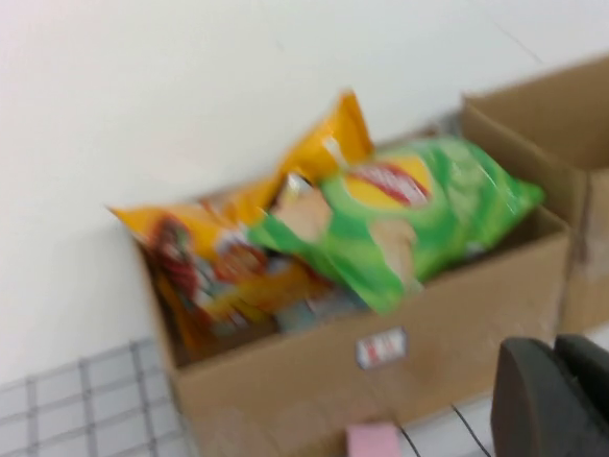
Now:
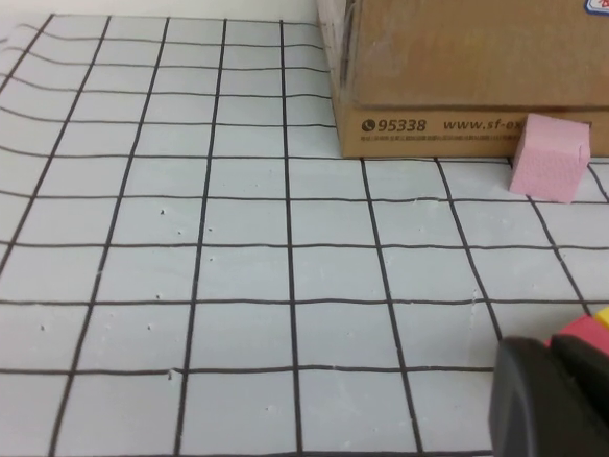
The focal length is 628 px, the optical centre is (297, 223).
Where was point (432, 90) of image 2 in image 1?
[268, 448]
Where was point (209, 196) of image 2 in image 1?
out of view
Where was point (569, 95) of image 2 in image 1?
[371, 407]
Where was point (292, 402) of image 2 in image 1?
out of view
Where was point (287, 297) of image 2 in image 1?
out of view
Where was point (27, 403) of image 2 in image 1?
out of view
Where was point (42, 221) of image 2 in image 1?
out of view
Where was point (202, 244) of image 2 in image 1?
out of view
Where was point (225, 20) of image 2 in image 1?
[80, 362]
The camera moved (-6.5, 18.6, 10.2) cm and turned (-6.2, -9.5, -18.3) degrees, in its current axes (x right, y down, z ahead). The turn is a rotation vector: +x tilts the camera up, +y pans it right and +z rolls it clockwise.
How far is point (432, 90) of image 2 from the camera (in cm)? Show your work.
Match in image 1: (268, 448)
Lens distortion: small
Corrected for the turn = (268, 448) rotated by (6.2, 9.5, 18.3) degrees = (314, 371)
Parallax in y = 371 − 90 = 281 px
Pixels from centre = 371 − 223 = 148 px
Depth = (focal length × move down − pixels from centre × move ahead) ÷ parallax = (628 × 18.6 − 148 × 10.2) ÷ 281 = (11680.8 − 1509.6) ÷ 281 = 10171.2 ÷ 281 = 36.2 cm
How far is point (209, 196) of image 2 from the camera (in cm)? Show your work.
Match in image 1: out of view, so can't triangulate
Depth by eye ≈ 36.9 cm
